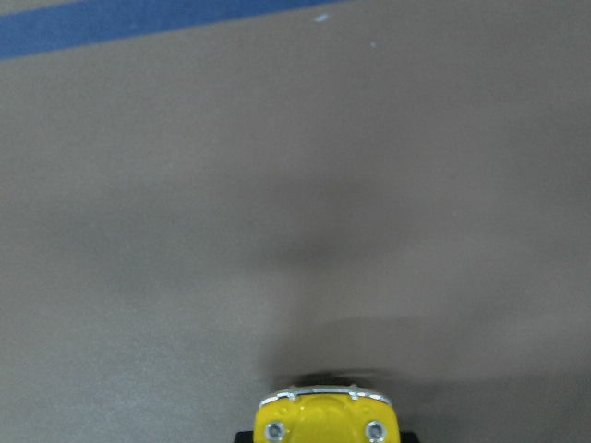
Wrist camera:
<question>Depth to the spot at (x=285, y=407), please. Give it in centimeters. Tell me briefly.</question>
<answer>13.3 centimeters.</answer>
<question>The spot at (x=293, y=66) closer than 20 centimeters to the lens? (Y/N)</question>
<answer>Y</answer>
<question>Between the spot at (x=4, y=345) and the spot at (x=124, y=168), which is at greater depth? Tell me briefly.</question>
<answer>That would be the spot at (x=4, y=345).</answer>
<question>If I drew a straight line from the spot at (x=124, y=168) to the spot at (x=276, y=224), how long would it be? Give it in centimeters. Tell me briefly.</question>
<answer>4.8 centimeters</answer>
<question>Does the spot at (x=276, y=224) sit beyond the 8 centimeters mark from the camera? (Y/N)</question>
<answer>Y</answer>
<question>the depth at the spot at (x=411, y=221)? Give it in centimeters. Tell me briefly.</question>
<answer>I'd estimate 12.7 centimeters.</answer>
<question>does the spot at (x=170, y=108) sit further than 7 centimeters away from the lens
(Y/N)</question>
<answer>Y</answer>
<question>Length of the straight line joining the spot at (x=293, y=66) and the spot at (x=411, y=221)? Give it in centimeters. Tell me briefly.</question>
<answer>It comes to 5.6 centimeters.</answer>
